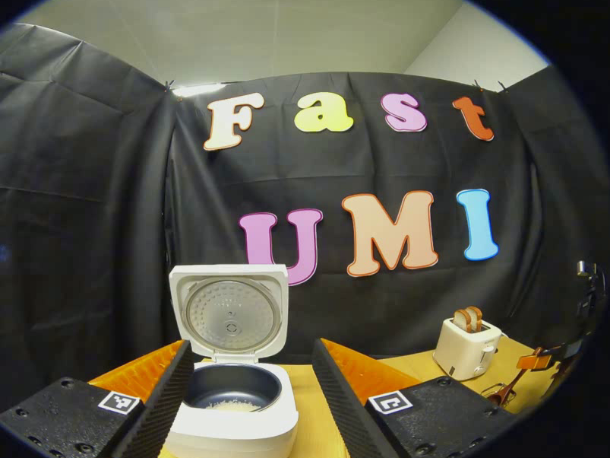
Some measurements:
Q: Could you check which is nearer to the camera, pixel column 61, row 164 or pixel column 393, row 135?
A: Pixel column 61, row 164
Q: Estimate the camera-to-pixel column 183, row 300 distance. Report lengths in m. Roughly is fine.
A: Approx. 0.41 meters
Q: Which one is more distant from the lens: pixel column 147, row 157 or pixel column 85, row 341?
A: Pixel column 147, row 157
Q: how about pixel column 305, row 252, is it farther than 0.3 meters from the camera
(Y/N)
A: Y
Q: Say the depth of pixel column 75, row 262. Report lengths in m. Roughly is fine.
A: Approx. 0.41 meters
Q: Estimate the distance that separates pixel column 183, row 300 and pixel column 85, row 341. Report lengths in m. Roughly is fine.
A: Approx. 0.39 meters
